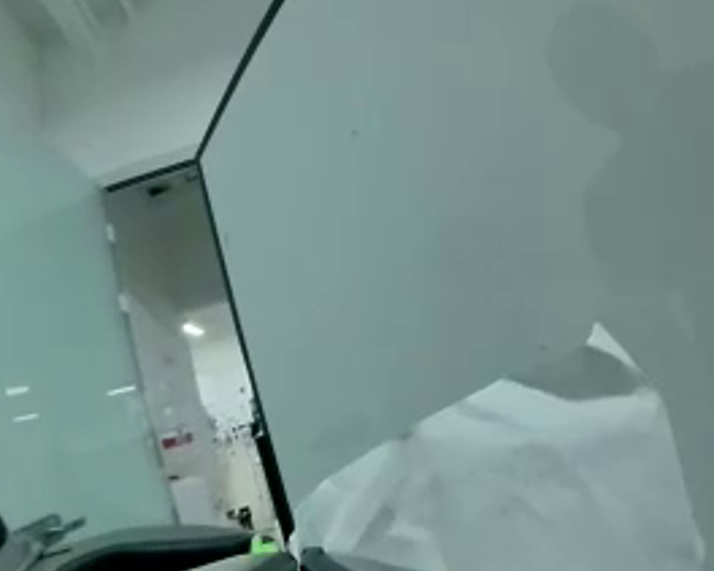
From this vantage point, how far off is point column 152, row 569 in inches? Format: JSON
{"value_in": 4.9}
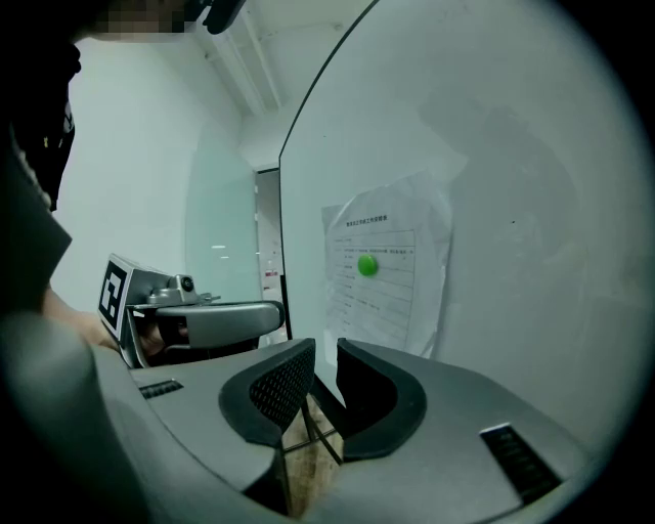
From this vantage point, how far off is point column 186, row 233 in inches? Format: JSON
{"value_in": 29.5}
